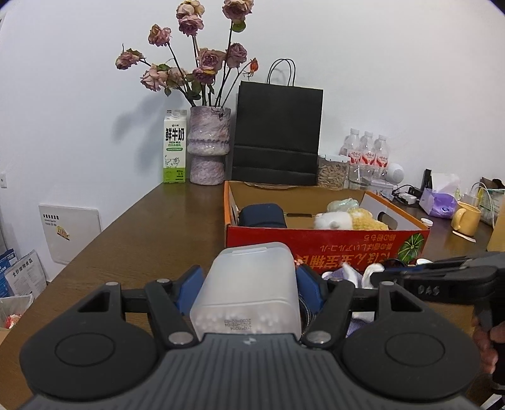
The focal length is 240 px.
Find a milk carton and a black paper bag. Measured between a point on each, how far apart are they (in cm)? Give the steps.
Milk carton: pixel (174, 145), depth ≈ 68.9 cm
Black paper bag: pixel (277, 127), depth ≈ 66.8 cm
Gap across the image ≈ 32.2 cm
Depth gap = 68.9 - 66.8 = 2.1 cm
Straight-line distance = √(gap across the image² + depth gap²) = √(32.2² + 2.1²) = 32.3 cm
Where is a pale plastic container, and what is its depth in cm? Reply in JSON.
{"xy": [248, 294], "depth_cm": 11.0}
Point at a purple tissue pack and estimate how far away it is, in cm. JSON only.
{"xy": [441, 205], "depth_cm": 60.5}
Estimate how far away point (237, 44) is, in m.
0.522
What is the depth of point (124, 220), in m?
0.429
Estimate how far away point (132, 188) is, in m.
0.835
